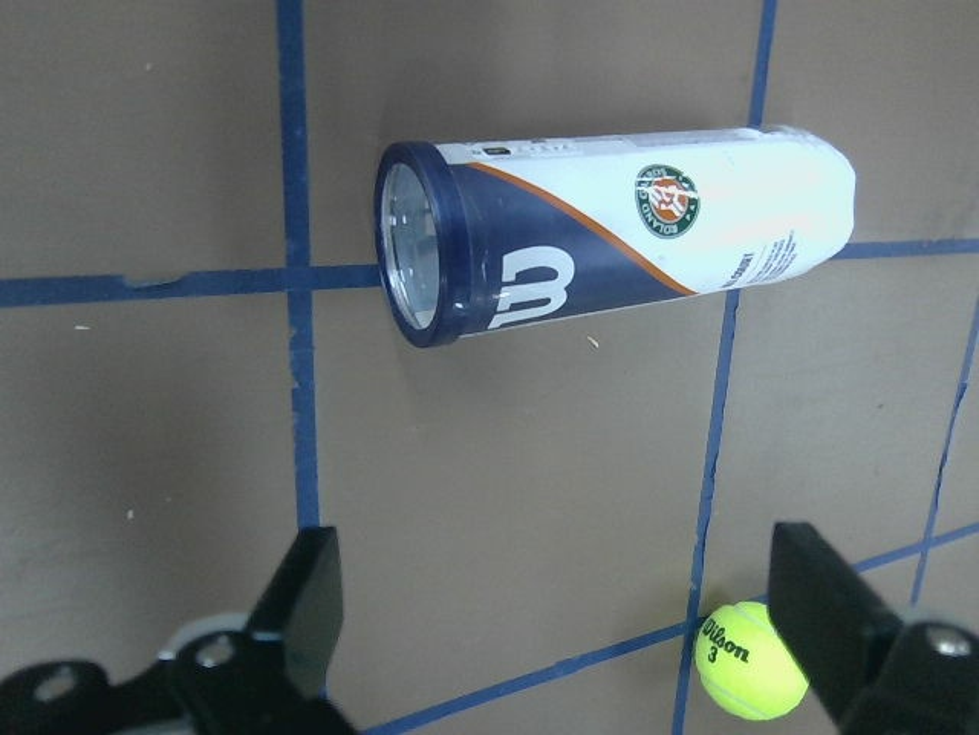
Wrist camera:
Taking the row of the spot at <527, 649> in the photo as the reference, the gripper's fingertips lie above it.
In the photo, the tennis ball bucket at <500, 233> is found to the left of the gripper.
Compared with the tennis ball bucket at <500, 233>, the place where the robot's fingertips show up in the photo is lower.
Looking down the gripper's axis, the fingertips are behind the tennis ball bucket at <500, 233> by 105 millimetres.
